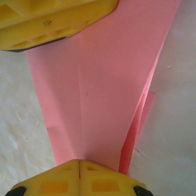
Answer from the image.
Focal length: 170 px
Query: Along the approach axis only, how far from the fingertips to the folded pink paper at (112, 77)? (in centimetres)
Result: Still 1.2 cm.
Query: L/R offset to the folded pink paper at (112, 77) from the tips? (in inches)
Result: Just about 0.6 in to the right.
